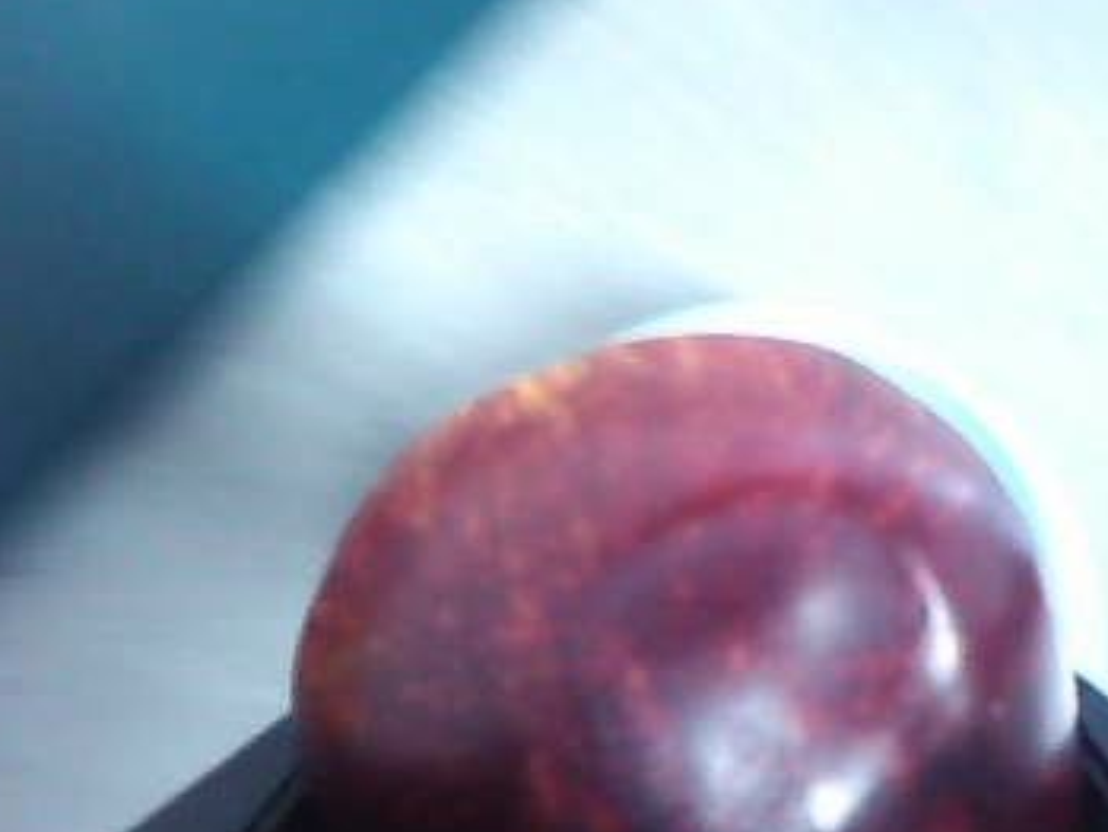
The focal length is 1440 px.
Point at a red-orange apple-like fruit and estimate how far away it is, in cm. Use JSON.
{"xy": [687, 706], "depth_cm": 8.1}
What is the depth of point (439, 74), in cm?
35.7
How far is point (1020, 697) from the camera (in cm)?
9.0
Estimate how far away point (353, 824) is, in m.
0.090
